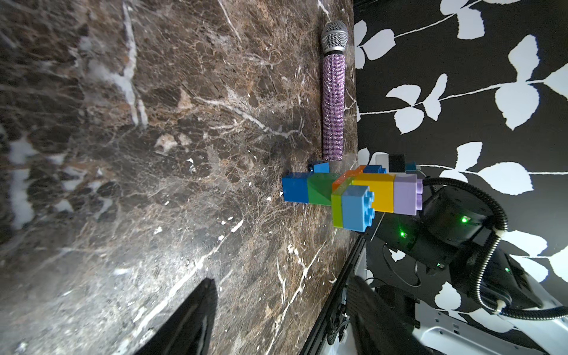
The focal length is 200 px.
Cropping in from just one edge, from which edge, bottom or top, would the glittery microphone survive longer than the yellow brick near (379, 182)?
Bottom.
If a photographer sorted just the yellow brick near (379, 182) and the glittery microphone into near and far layers, would the glittery microphone go in the background or the foreground?
The background.
Does hugging the left side of the frame give less or more clearance from the yellow brick near (379, 182) than hugging the right side?
More.
If a sensor reports each object's distance from the lens in meters, which reading would be higher, the glittery microphone or the light blue block near (358, 198)?
The glittery microphone.
